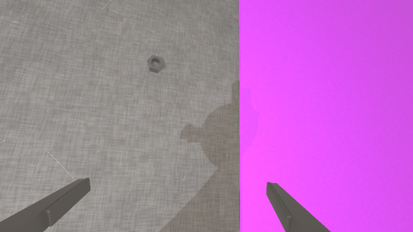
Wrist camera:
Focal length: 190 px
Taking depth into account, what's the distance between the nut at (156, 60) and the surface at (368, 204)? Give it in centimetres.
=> My estimate is 195.0 centimetres.
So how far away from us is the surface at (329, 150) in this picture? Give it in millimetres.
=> I'd estimate 1487 millimetres.
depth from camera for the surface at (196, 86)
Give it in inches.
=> About 14.0 inches.
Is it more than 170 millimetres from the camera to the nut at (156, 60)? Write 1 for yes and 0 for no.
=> 1
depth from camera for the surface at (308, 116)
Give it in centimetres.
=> I'd say 150.8 centimetres.
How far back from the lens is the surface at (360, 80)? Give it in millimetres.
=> That's 1818 millimetres.
